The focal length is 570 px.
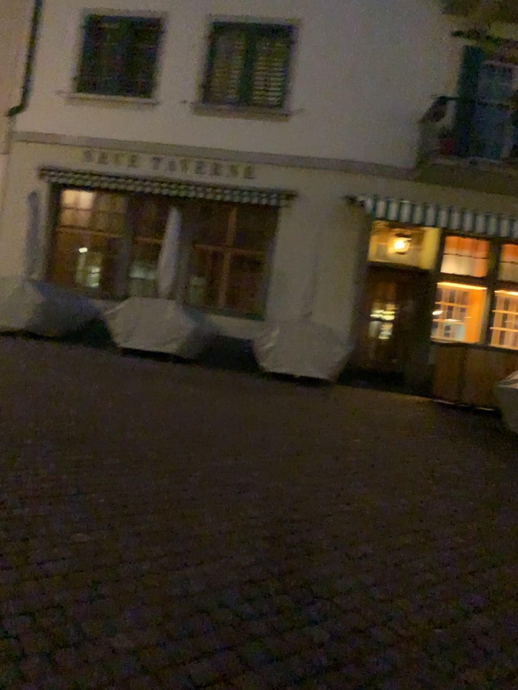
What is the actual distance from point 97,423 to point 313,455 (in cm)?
175

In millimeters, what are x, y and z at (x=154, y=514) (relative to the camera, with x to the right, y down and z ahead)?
(-555, 945, 3059)

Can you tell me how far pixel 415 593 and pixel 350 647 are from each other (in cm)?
60

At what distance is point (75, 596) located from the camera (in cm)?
221

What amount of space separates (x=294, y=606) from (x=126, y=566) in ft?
2.42

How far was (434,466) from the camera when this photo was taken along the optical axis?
4859mm

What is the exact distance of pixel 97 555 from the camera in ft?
8.34

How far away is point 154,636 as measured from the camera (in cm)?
205

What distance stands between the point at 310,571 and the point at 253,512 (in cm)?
67

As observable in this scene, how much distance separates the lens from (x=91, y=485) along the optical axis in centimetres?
333

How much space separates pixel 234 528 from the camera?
3051 mm

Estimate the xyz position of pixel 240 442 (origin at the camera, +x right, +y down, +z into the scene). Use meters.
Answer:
(-0.15, 0.87, 4.77)

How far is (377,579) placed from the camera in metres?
2.72

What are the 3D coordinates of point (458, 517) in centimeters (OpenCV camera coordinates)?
(130, 117, 373)

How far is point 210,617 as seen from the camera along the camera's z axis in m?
2.21

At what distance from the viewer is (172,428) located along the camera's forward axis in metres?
4.83
